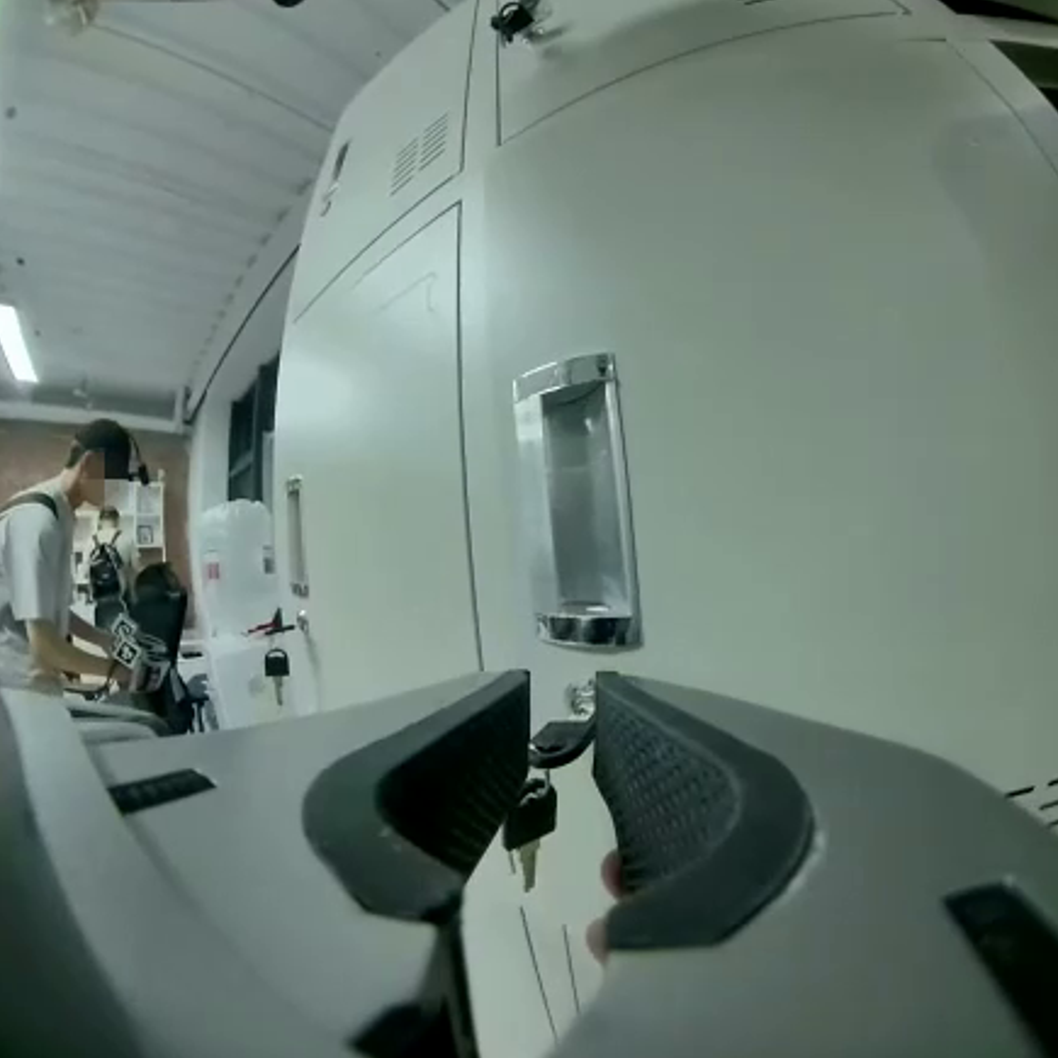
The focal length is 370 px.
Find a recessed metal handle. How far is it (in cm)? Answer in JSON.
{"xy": [580, 504], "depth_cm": 14.3}
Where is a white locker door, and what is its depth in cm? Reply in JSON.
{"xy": [825, 412], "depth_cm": 9.9}
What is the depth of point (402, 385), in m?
0.207
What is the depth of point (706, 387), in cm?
11.8
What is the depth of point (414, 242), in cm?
21.3
